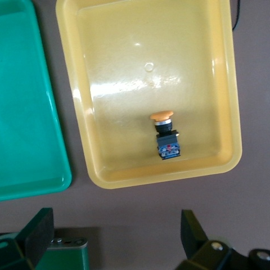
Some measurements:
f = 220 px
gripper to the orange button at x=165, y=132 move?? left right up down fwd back 6.5 centimeters to the right, then 4.2 centimeters up, then 20.5 centimeters forward
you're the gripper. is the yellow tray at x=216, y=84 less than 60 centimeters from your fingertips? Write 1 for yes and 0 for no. 1
